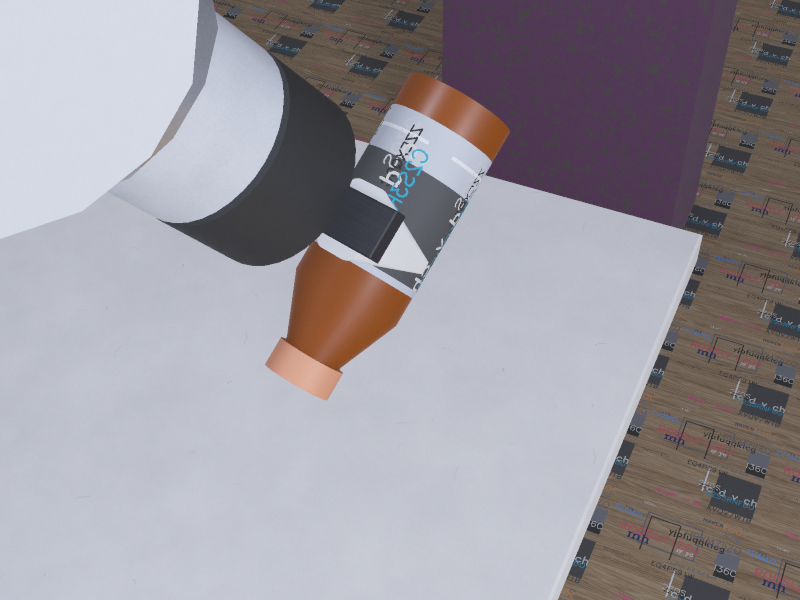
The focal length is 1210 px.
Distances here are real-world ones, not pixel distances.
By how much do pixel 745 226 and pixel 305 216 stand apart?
189.5cm

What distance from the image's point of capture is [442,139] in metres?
0.481

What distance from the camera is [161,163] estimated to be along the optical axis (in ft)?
1.229

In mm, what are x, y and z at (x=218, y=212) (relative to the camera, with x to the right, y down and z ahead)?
(-61, -29, 406)

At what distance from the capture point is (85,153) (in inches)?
12.77

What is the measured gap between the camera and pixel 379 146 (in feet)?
1.605

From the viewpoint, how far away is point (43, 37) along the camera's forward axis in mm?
297

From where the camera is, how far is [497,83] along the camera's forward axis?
1958 mm

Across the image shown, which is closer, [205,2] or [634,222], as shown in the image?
[205,2]

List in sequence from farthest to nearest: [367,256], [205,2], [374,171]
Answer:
[374,171]
[367,256]
[205,2]

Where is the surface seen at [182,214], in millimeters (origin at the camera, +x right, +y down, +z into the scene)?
(-72, -28, 402)

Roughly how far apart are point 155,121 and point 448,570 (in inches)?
17.69

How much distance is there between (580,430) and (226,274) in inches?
11.33

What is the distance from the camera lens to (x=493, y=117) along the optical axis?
0.486 m

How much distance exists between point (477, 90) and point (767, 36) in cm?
95.6

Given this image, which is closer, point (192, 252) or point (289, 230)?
point (289, 230)

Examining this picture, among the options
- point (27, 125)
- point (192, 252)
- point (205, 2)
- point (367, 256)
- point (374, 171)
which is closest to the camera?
point (27, 125)

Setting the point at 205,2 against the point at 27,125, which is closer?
the point at 27,125

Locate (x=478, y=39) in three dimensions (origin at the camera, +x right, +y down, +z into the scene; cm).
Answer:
(12.4, -41.3, 191.6)

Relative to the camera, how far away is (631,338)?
845 millimetres

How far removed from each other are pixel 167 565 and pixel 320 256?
1.019ft

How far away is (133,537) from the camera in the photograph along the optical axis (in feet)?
2.409

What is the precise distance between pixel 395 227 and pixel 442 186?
0.233ft
